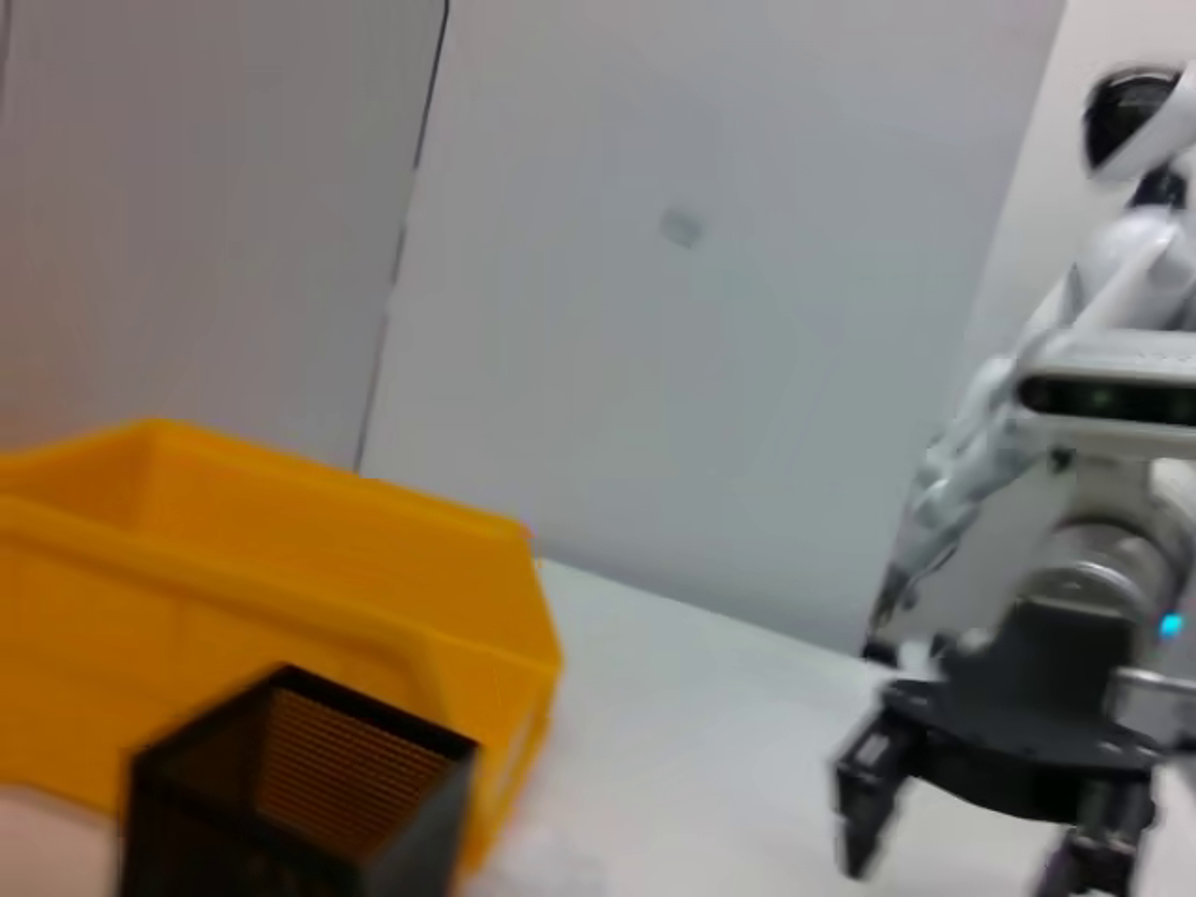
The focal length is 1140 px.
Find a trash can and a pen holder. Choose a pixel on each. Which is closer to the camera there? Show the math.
Trash can: at (283, 561), depth ≈ 53.1 cm
Pen holder: at (301, 785), depth ≈ 36.4 cm
Compare the depths: 36.4 < 53.1
Closer to the camera: pen holder
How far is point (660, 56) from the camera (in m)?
0.772
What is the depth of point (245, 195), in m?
0.616
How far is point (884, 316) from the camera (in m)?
0.782
